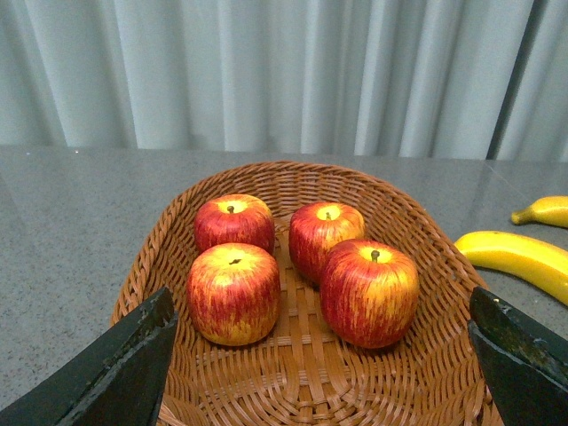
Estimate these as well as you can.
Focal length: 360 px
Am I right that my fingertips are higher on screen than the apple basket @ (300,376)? Yes.
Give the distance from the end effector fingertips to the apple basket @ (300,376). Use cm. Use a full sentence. The straight-line distance between the gripper tips and the apple basket @ (300,376) is 15.9 centimeters.
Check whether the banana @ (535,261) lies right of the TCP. Yes.
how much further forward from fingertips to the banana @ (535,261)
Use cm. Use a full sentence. The remaining forward travel before the fingers are even with the banana @ (535,261) is 18.7 centimeters.
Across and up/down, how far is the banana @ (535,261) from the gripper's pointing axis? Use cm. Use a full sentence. To center the banana @ (535,261) on the tool axis, the gripper moves 22.7 centimeters to the right and 13.0 centimeters down.
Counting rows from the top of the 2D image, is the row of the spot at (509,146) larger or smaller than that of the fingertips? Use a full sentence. The row number is smaller for the spot at (509,146).
